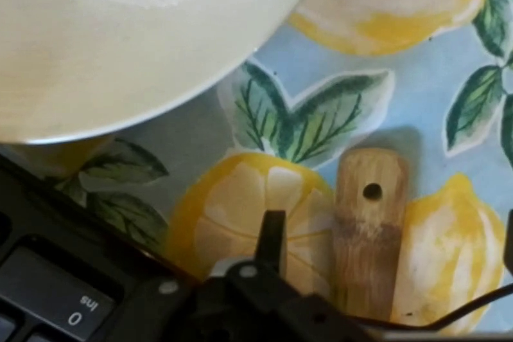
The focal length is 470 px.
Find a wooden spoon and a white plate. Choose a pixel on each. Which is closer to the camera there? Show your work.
Wooden spoon: pixel (370, 227), depth ~ 18.1 cm
White plate: pixel (154, 66), depth ~ 14.2 cm
Depths: 14.2 < 18.1
Answer: white plate
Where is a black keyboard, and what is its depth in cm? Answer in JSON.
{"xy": [13, 305], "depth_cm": 13.8}
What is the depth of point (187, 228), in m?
0.181
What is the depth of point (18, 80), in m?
0.142
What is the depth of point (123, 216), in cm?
17.7
